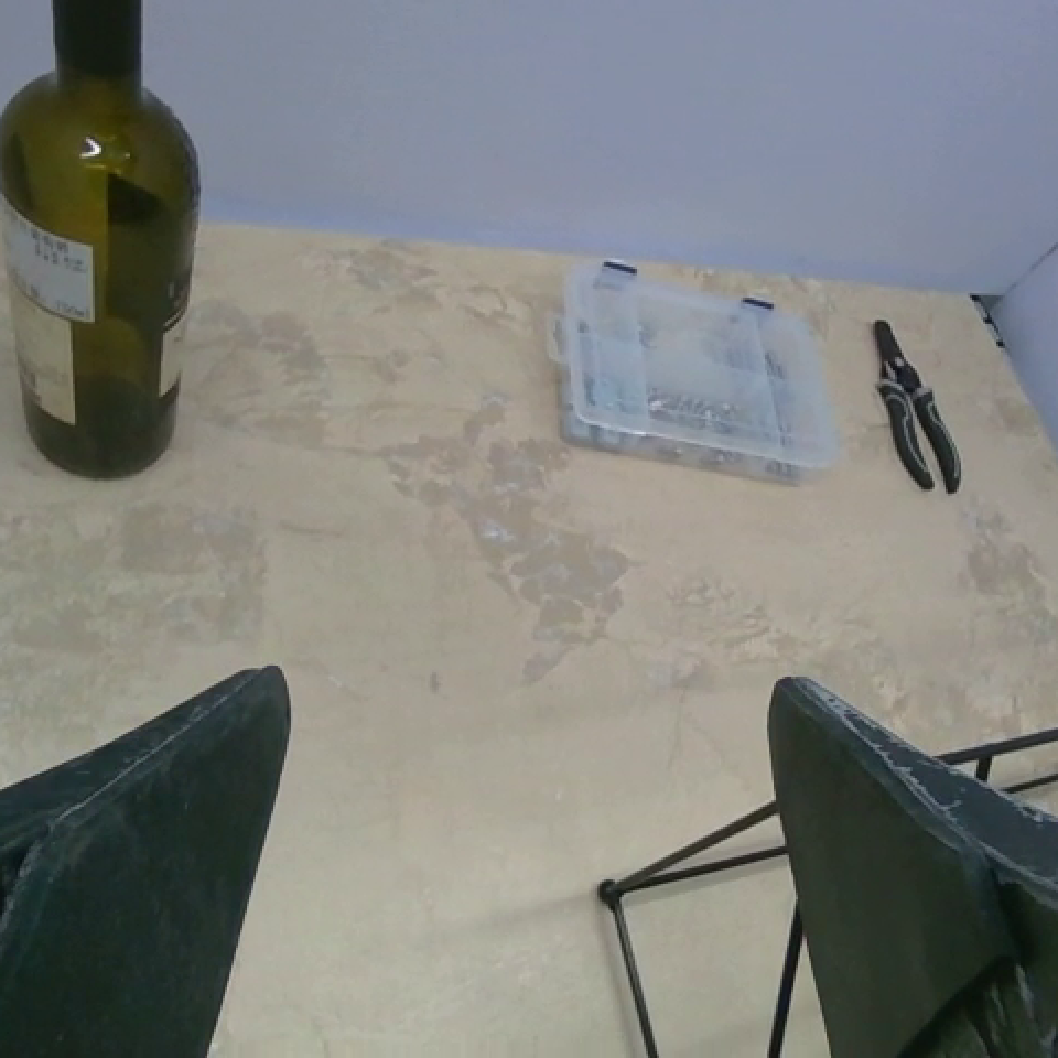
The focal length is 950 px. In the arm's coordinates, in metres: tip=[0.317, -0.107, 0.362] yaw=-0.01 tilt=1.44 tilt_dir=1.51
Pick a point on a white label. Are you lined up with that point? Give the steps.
White label: pixel (51, 263)
Where the gripper would land, going straight down: (258, 998)
Gap right in the image ≈ -0.144 m
Gap up in the image ≈ 0.235 m
Image right, in the arm's axes = (cos(yaw), sin(yaw)) = (cos(-0.01), sin(-0.01)) = (1.000, -0.010)
Image up, in the arm's axes = (-sin(yaw), cos(yaw)) = (0.010, 1.000)
Move = gap right * image right + gap up * image up = -0.144 * (1.000, -0.010) + 0.235 * (0.010, 1.000) = (-0.142, 0.236) m
Target = tip + move = (0.317, -0.107) + (-0.142, 0.236) = (0.175, 0.129) m
Distance to move = sqrt((-0.142)^2 + 0.236^2) = 0.275 m
Lined up (within 0.02 m)? 0.275 >= 0.02, so no
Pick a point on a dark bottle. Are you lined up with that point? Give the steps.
Dark bottle: pixel (91, 148)
Where the gripper would land, going straight down: (258, 998)
Gap right in the image ≈ -0.134 m
Gap up in the image ≈ 0.250 m
Image right, in the arm's axes = (cos(yaw), sin(yaw)) = (cos(-0.01), sin(-0.01)) = (1.000, -0.010)
Image up, in the arm's axes = (-sin(yaw), cos(yaw)) = (0.010, 1.000)
Move = gap right * image right + gap up * image up = -0.134 * (1.000, -0.010) + 0.250 * (0.010, 1.000) = (-0.132, 0.251) m
Target = tip + move = (0.317, -0.107) + (-0.132, 0.251) = (0.185, 0.144) m
Distance to move = sqrt((-0.132)^2 + 0.251^2) = 0.284 m
Lined up (within 0.02 m)? 0.284 >= 0.02, so no
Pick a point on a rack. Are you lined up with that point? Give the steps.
Rack: pixel (662, 871)
Where the gripper would land, going straight down: (258, 998)
Gap right in the image ≈ 0.201 m
Gap up in the image ≈ 0.076 m
Image right, in the arm's axes = (cos(yaw), sin(yaw)) = (cos(-0.01), sin(-0.01)) = (1.000, -0.010)
Image up, in the arm's axes = (-sin(yaw), cos(yaw)) = (0.010, 1.000)
Move = gap right * image right + gap up * image up = 0.201 * (1.000, -0.010) + 0.076 * (0.010, 1.000) = (0.202, 0.074) m
Target = tip + move = (0.317, -0.107) + (0.202, 0.074) = (0.519, -0.033) m
Distance to move = sqrt(0.202^2 + 0.074^2) = 0.215 m
Lined up (within 0.02 m)? 0.215 >= 0.02, so no
